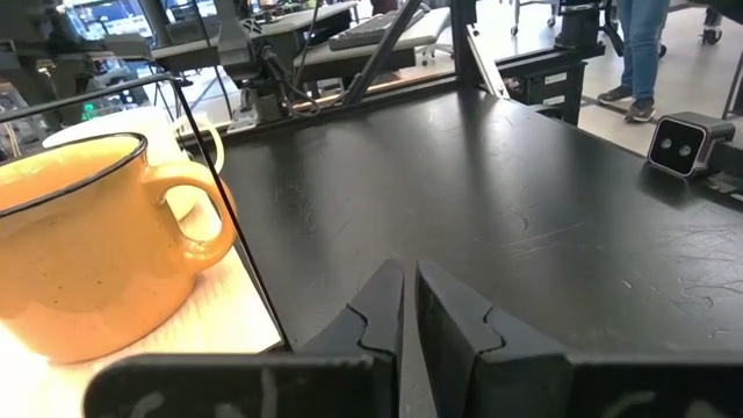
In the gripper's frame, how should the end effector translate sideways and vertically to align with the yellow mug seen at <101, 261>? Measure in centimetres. 14.9 centimetres to the left / 3.2 centimetres down.
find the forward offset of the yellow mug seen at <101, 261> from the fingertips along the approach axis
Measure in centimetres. 7.2 centimetres.
